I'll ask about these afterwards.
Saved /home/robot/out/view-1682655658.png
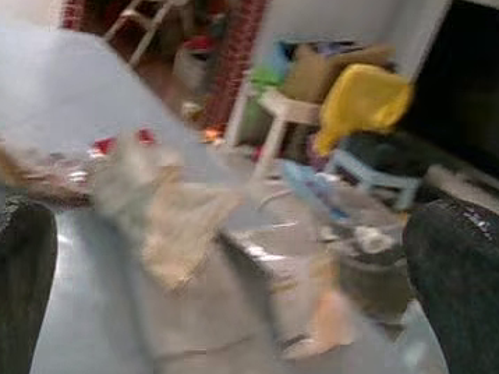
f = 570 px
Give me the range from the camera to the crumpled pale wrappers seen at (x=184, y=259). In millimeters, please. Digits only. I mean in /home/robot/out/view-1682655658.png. 350
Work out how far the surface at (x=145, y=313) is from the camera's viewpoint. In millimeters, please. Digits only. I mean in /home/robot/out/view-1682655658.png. 321
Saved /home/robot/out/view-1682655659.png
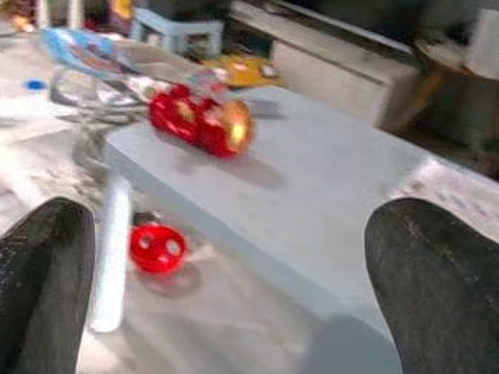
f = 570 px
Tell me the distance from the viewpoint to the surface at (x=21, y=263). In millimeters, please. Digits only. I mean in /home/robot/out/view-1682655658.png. 77
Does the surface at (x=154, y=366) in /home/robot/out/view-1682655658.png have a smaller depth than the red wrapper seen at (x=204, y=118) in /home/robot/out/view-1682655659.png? yep
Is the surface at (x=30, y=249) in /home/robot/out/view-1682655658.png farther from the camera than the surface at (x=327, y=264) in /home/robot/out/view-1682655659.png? nope
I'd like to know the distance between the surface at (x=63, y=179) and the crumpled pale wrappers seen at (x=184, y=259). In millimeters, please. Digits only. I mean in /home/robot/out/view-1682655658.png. 130
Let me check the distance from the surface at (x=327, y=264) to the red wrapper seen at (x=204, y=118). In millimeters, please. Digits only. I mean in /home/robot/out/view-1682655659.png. 316
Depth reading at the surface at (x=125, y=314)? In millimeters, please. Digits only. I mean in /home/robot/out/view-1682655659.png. 1229
